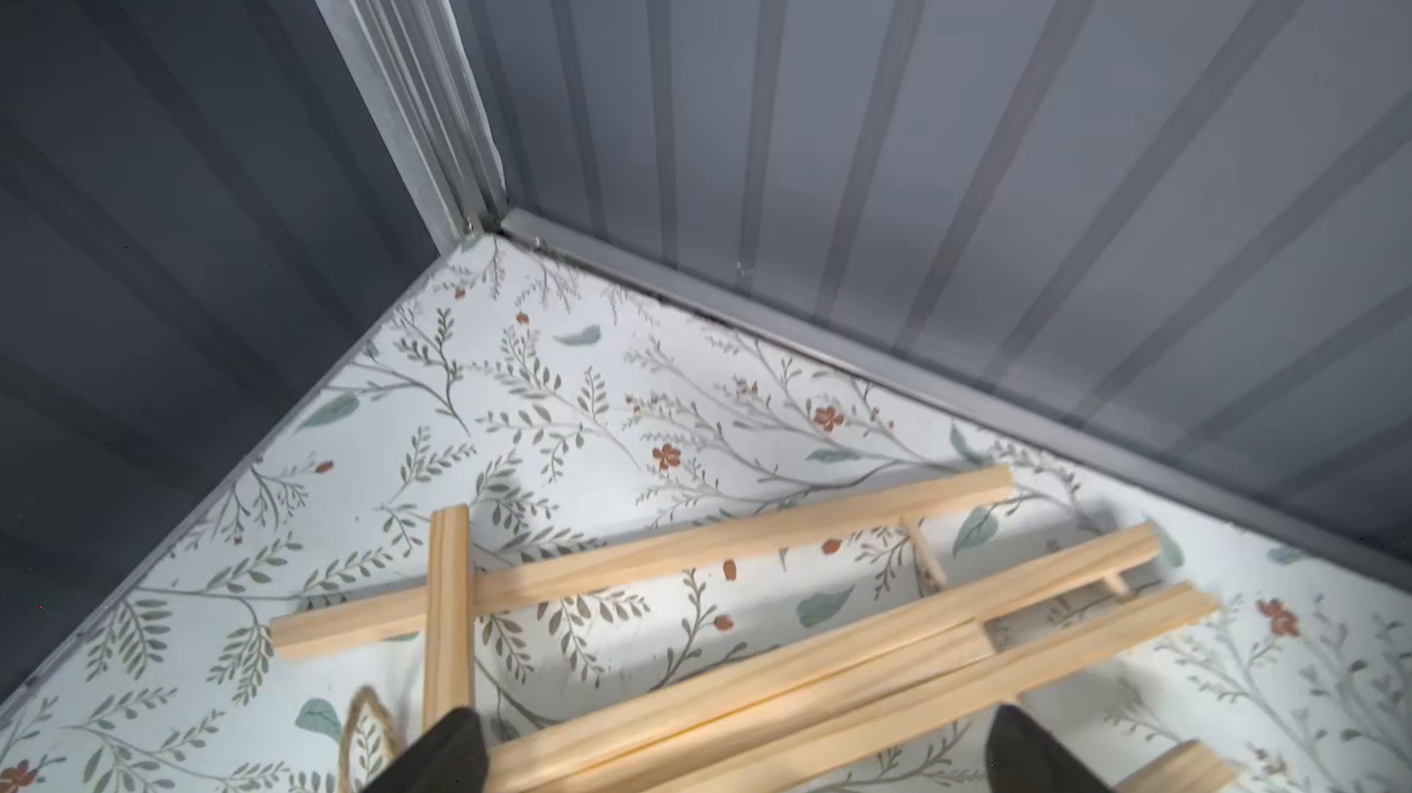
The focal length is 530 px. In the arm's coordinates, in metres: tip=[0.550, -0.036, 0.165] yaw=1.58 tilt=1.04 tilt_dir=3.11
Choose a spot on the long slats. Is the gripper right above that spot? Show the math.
Long slats: at (735, 697)
Where the gripper would land: (708, 763)
Gap right in the image ≈ 0.010 m
Gap up in the image ≈ 0.022 m
Image right, in the arm's axes = (cos(yaw), sin(yaw)) = (cos(1.58), sin(1.58)) = (-0.009, 1.000)
Image up, in the arm's axes = (-sin(yaw), cos(yaw)) = (-1.000, -0.009)
Move = gap right × image right + gap up × image up = 0.010 × (-0.009, 1.000) + 0.022 × (-1.000, -0.009) = (-0.022, 0.010) m
Target = tip + move = (0.550, -0.036) + (-0.022, 0.010) = (0.528, -0.026) m
Distance to move = √((-0.022)² + 0.010²) = 0.024 m
Lined up (within 0.02 m)? 0.024 ≥ 0.02, so no
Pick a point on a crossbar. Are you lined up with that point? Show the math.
Crossbar: at (448, 617)
Where the gripper would land: (708, 763)
Gap right in the image ≈ -0.100 m
Gap up in the image ≈ 0.044 m
Image right, in the arm's axes = (cos(yaw), sin(yaw)) = (cos(1.58), sin(1.58)) = (-0.009, 1.000)
Image up, in the arm's axes = (-sin(yaw), cos(yaw)) = (-1.000, -0.009)
Move = gap right × image right + gap up × image up = -0.100 × (-0.009, 1.000) + 0.044 × (-1.000, -0.009) = (-0.043, -0.100) m
Target = tip + move = (0.550, -0.036) + (-0.043, -0.100) = (0.507, -0.136) m
Distance to move = √((-0.043)² + (-0.100)²) = 0.109 m
Lined up (within 0.02 m)? 0.109 ≥ 0.02, so no
